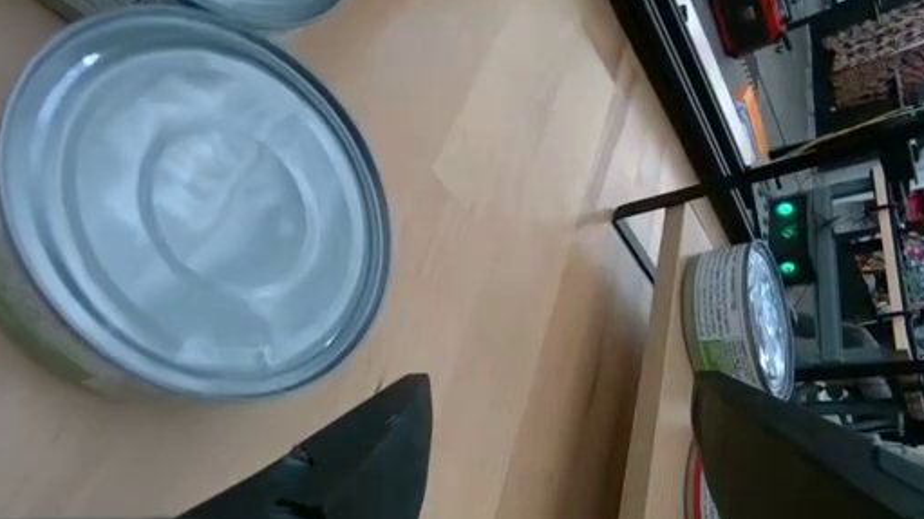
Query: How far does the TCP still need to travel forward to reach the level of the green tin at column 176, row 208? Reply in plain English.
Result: It's 2.2 cm.
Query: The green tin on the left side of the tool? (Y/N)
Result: Y
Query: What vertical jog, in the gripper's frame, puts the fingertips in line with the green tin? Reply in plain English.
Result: Nudge it 3.2 cm up.
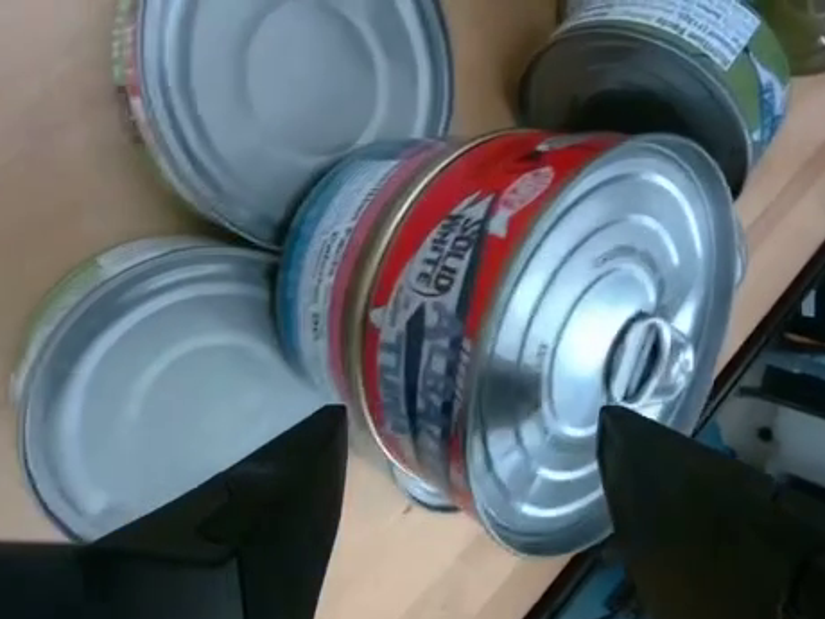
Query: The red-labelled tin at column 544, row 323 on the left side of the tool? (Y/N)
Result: N
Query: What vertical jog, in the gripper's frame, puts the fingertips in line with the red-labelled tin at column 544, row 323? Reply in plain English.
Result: Nudge it 1.9 cm up.
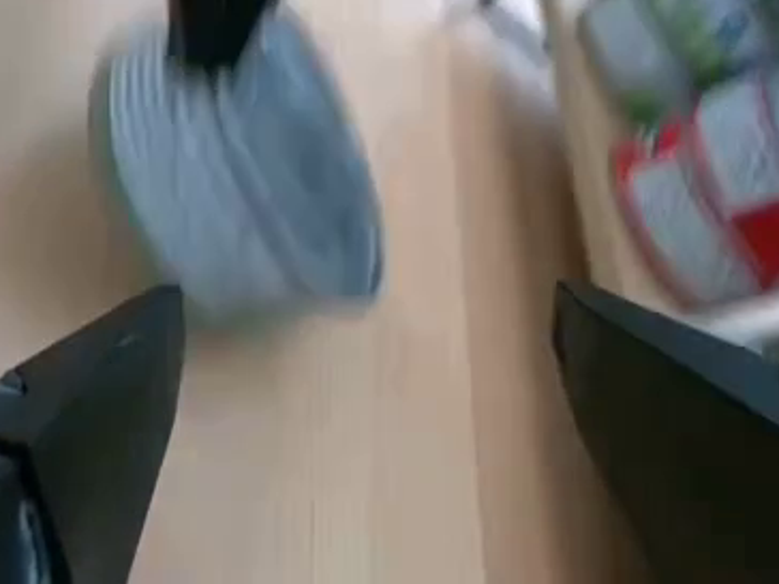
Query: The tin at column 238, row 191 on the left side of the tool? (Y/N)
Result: Y
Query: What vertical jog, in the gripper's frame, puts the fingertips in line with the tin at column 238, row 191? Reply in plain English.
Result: Nudge it 0.5 cm up.
